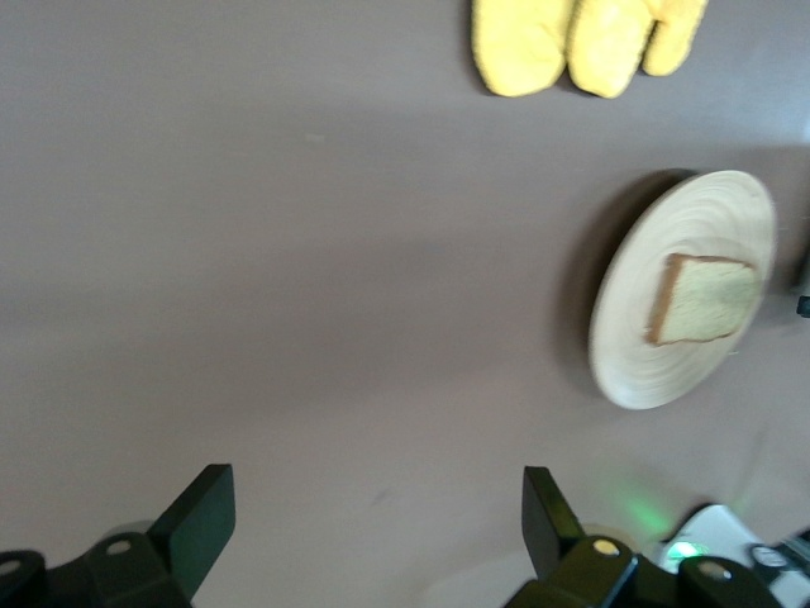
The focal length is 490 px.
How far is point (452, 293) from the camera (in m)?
0.476
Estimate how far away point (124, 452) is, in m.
0.389
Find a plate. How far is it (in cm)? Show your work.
Location: (718, 214)
Opposite edges: (623, 406), (740, 173)
Apparent span = √((740 − 623)² + (406 − 173)²) = 261 px
Physical span ≈ 29.8 cm
Depth = focal length × physical span ÷ apparent span = 490 × 29.8 ÷ 261 = 55.9 cm
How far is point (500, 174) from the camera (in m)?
0.451
